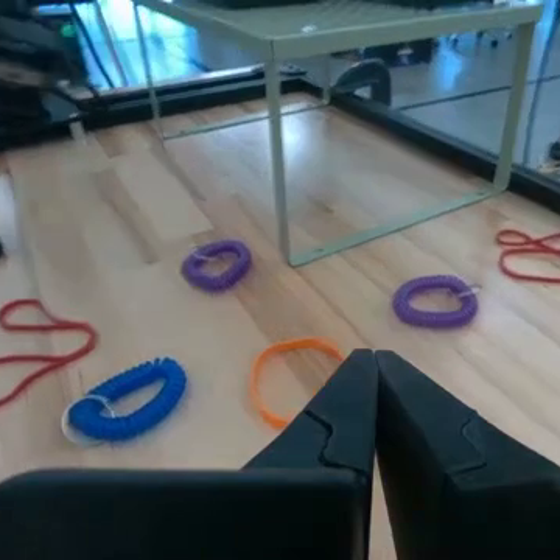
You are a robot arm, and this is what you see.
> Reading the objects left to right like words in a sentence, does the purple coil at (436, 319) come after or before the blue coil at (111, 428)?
after
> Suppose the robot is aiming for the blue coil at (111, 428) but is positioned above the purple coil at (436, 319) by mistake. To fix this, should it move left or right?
left
